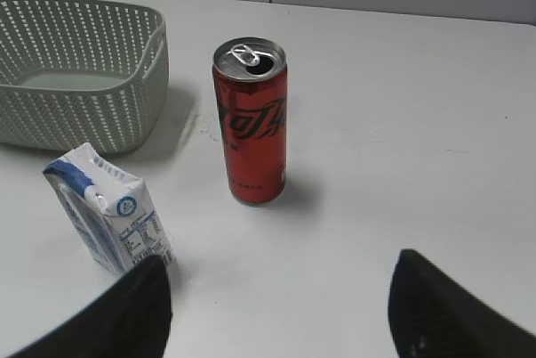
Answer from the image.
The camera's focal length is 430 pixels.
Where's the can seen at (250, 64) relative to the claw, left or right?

left

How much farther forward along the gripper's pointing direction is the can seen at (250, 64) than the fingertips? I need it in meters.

around 0.216 m

